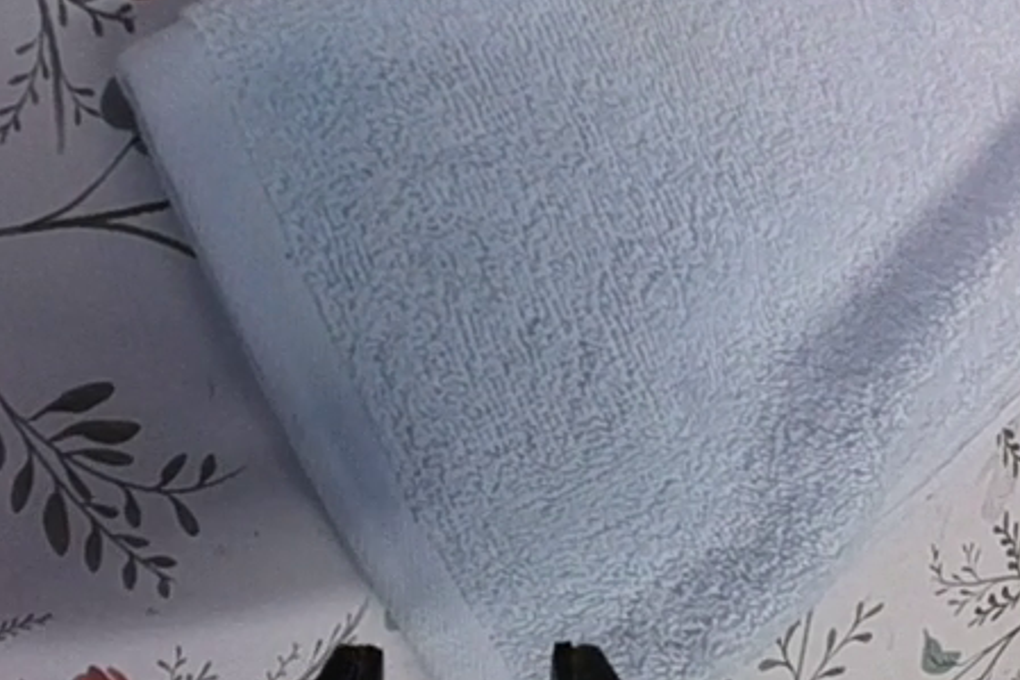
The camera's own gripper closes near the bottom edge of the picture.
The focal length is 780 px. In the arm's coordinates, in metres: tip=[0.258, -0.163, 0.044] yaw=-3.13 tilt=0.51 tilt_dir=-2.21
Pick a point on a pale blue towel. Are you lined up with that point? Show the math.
Pale blue towel: pixel (641, 203)
Spot straight below the gripper: (394, 565)
Gap right in the picture ≈ 0.048 m
Gap up in the picture ≈ 0.064 m
Picture right, in the arm's axes = (cos(yaw), sin(yaw)) = (cos(-3.13), sin(-3.13)) = (-1.000, -0.012)
Picture up, in the arm's axes = (-sin(yaw), cos(yaw)) = (0.012, -1.000)
Move = gap right × picture right + gap up × picture up = 0.048 × (-1.000, -0.012) + 0.064 × (0.012, -1.000) = (-0.047, -0.065) m
Goal = tip + move = (0.258, -0.163) + (-0.047, -0.065) = (0.211, -0.228) m
Distance to move = √((-0.047)² + (-0.065)²) = 0.080 m
Lined up (within 0.02 m)? 0.080 ≥ 0.02, so no
